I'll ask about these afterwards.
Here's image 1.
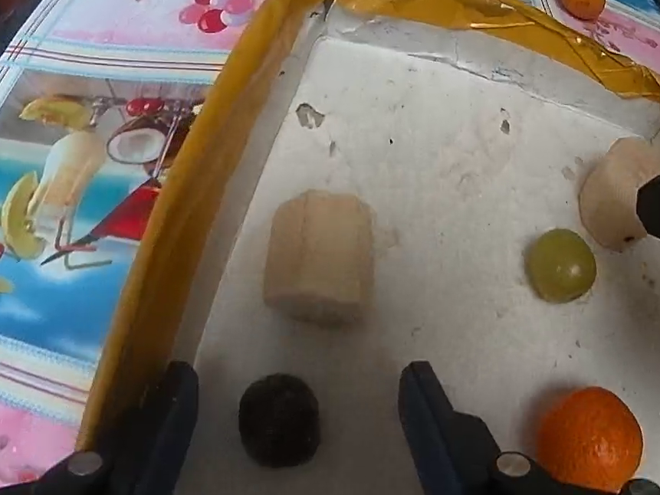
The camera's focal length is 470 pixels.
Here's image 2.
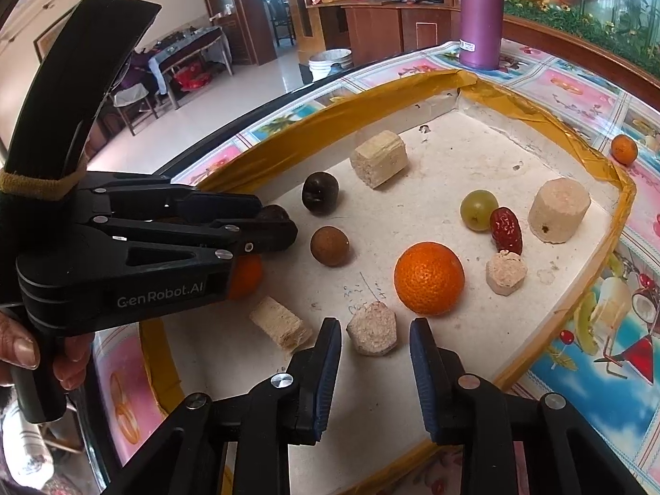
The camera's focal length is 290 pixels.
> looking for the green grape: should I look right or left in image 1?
Right.
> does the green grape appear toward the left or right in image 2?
Right.
